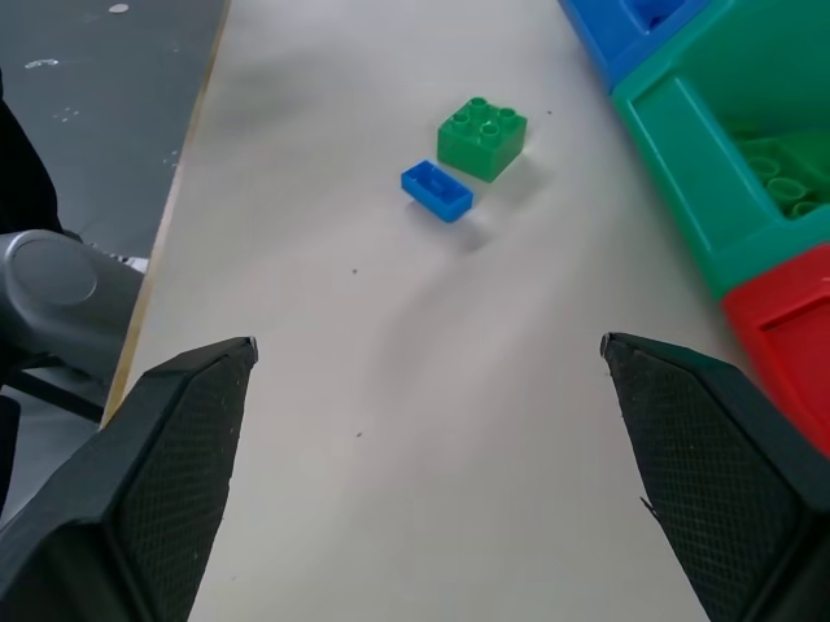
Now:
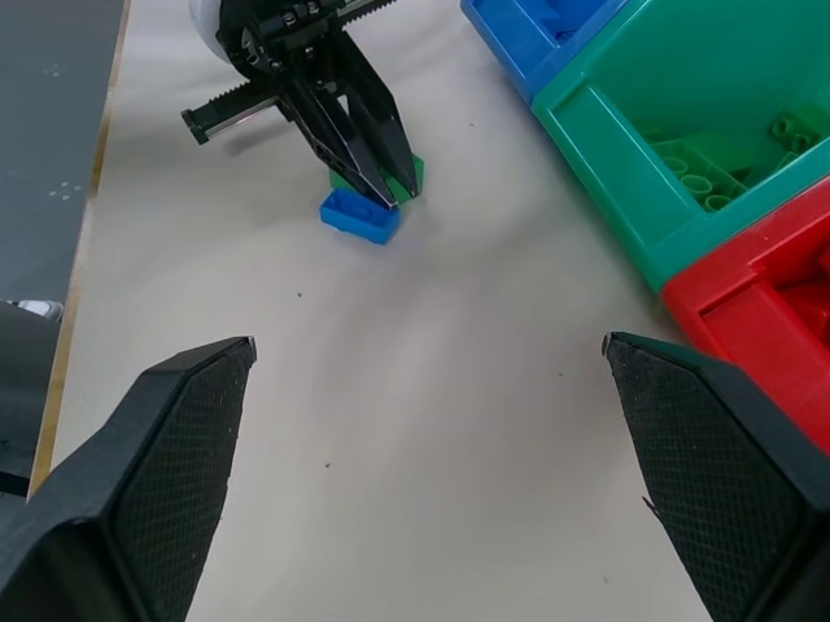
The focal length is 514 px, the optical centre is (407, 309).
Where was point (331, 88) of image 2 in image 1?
moved
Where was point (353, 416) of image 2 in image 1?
[392, 393]
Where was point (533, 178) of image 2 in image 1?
[607, 171]
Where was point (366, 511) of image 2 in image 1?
[392, 484]
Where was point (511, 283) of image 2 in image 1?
[568, 278]
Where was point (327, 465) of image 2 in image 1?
[361, 436]
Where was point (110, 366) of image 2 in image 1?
[181, 321]
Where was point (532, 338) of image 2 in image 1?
[581, 336]
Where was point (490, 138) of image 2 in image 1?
[568, 127]
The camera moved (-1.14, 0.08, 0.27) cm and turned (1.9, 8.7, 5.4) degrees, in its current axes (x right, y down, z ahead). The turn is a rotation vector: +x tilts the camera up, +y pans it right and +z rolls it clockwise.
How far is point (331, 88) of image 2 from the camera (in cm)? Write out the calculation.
In image 1: it moved, so can't triangulate
Depth by eye: about 23.0 cm
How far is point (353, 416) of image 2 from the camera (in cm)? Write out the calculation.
In image 1: (392, 393)
Lens distortion: small
Corrected for the turn = (392, 393) rotated by (-1.9, -8.7, -5.4) degrees = (322, 417)
Parallax in x = 322 - 353 = -31 px
Pixels from centre = 322 - 407 = -85 px
Depth = (focal length * move right - pixels from centre * move ahead) / parallax = (514 * (-1.14) - (-85) * 0.27) / (-31) = (-585.96 - (-22.95)) / (-31) = -563.01 / (-31) = 18.2 cm
